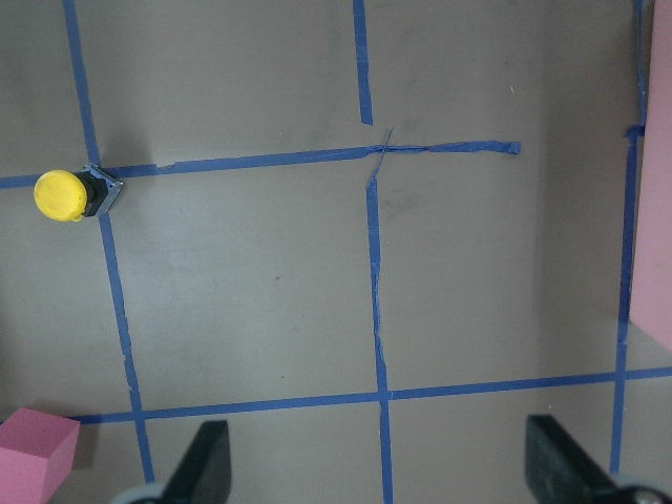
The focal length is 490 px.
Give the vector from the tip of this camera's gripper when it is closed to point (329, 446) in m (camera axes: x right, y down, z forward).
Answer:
(-0.020, 0.138, 0.335)

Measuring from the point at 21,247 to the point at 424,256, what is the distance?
0.372m

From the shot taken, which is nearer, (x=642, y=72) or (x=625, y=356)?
(x=642, y=72)

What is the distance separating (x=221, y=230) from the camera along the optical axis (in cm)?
44.6

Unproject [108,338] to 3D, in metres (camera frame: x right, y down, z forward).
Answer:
(-0.219, 0.081, 0.466)

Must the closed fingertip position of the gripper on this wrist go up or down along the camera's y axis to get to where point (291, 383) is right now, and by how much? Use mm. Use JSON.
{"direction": "down", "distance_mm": 70}

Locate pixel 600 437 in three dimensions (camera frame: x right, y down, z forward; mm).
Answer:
(270, 189, 499)

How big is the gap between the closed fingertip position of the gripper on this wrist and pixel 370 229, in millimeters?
300

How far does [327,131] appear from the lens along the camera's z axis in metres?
0.430

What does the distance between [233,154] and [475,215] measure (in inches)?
8.87

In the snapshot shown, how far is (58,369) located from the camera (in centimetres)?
47.2

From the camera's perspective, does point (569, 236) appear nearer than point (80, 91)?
No

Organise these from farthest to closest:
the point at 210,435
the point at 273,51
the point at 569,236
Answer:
1. the point at 569,236
2. the point at 273,51
3. the point at 210,435

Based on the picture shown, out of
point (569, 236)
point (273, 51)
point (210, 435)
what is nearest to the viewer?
point (210, 435)

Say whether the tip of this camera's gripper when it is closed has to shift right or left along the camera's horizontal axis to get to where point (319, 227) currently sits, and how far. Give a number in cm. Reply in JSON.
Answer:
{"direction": "left", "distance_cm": 2.8}

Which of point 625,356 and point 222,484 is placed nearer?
point 222,484

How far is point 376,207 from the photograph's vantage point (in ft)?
1.459

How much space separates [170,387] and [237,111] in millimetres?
272

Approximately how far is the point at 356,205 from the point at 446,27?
0.169 m

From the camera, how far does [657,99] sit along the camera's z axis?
0.415m

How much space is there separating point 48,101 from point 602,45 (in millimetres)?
480

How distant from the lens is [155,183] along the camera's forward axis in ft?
1.432

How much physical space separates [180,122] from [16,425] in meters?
0.314

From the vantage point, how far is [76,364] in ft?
1.546

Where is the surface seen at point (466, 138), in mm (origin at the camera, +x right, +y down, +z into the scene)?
(115, -103, 433)

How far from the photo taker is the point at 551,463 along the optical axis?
12.7cm

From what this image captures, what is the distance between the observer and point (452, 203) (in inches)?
17.54
